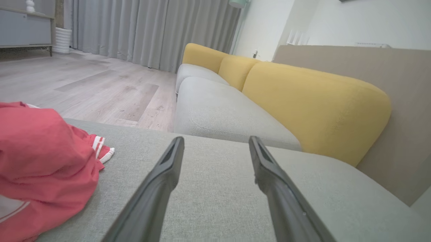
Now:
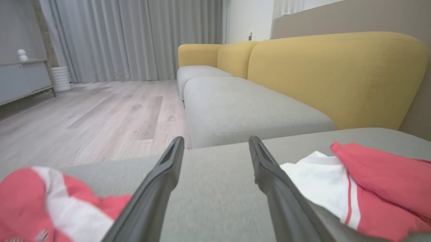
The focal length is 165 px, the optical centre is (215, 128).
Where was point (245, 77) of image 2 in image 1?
[240, 89]
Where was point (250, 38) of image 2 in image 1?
[254, 56]
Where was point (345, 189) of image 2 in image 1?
hidden
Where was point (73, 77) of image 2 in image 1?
[75, 43]
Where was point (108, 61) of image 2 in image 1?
[114, 37]
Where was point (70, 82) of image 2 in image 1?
[70, 46]
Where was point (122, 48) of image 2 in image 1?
[132, 29]
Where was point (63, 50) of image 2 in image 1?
[72, 14]
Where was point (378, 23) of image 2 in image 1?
[361, 73]
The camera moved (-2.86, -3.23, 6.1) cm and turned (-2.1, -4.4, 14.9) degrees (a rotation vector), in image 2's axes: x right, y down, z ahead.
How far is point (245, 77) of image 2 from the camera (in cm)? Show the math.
Match in image 1: (240, 89)
Lens distortion: small
Corrected for the turn = (240, 89) rotated by (2.1, 4.4, -14.9) degrees = (241, 75)
Disparity in x = 241 - 245 = -4 px, too small to triangulate
Depth: about 163.5 cm
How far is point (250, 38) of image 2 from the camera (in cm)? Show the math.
Match in image 1: (254, 56)
Lens distortion: small
Corrected for the turn = (254, 56) rotated by (2.1, 4.4, -14.9) degrees = (247, 38)
Disparity in x = 247 - 250 = -3 px, too small to triangulate
Depth: about 212.8 cm
